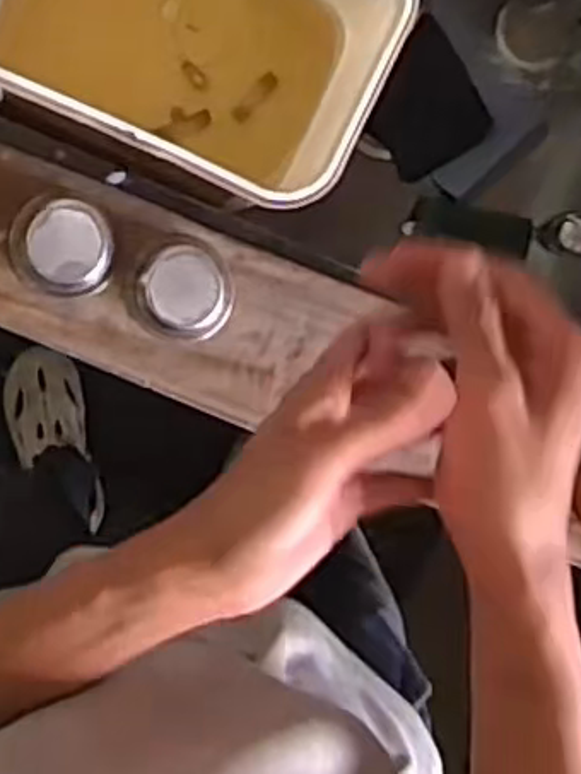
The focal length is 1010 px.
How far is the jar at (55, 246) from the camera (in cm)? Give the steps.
Opposite edges: (10, 246), (113, 246)
Real span ≈ 6.4 cm
Span in the image = 113 − 10 = 103 px
Distance from the camera = focal length × real span ÷ span in the image = 1010 × 6.4 ÷ 103 = 62.8 cm
